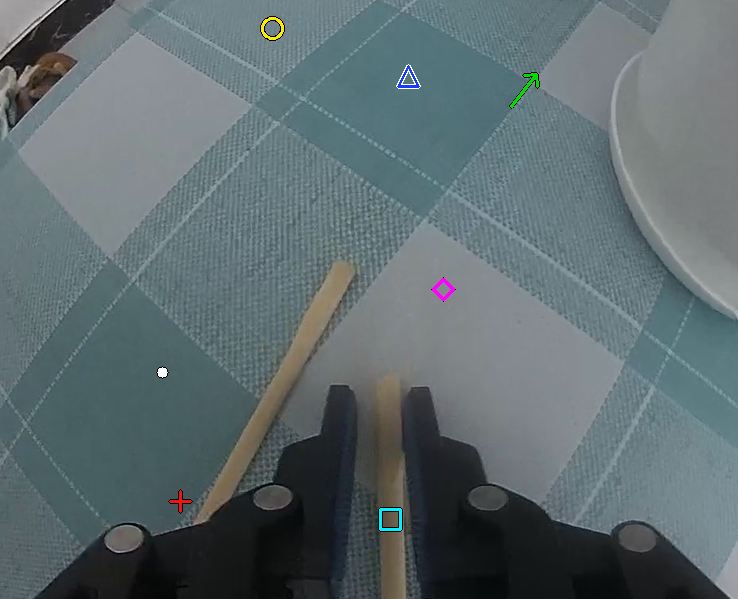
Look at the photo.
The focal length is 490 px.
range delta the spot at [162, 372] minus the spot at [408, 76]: -2.6cm
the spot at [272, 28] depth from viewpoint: 16.8cm
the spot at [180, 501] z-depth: 12.4cm
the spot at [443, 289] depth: 13.9cm
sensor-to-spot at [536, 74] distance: 15.9cm
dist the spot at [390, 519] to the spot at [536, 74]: 15.8cm
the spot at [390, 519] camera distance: 12.0cm
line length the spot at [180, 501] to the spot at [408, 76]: 15.8cm
